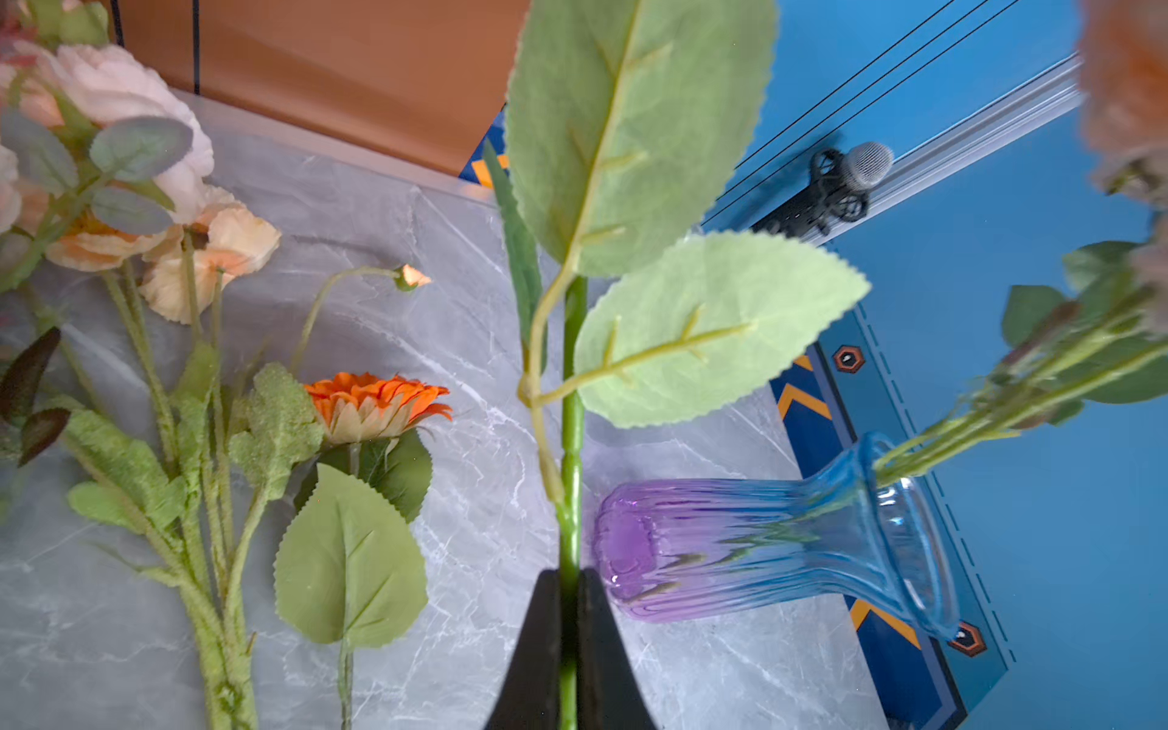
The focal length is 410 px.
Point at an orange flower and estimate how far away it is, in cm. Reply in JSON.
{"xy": [367, 409], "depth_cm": 21.4}
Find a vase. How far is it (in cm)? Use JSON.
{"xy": [699, 545], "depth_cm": 28.9}
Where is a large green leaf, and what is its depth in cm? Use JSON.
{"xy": [350, 566], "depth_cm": 20.7}
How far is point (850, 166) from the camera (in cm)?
49.9
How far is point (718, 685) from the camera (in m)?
0.396
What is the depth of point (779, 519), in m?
0.256
